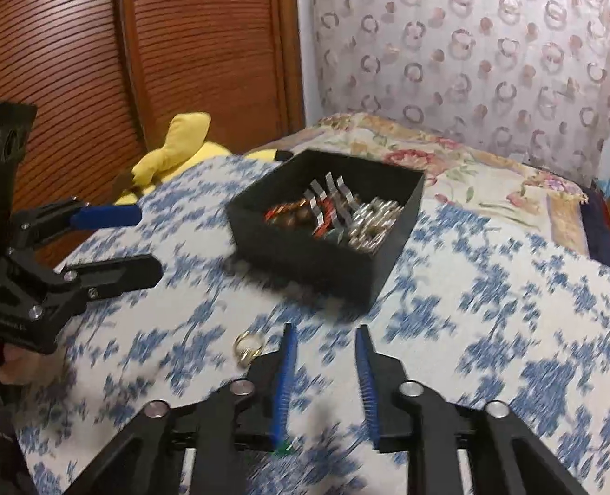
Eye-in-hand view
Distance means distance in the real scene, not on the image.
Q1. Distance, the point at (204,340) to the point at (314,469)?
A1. 0.119 m.

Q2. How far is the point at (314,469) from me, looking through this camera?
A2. 0.120 m.

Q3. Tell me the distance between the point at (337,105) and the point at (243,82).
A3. 1.283 m.

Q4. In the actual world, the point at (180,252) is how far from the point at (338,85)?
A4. 2.177 m.

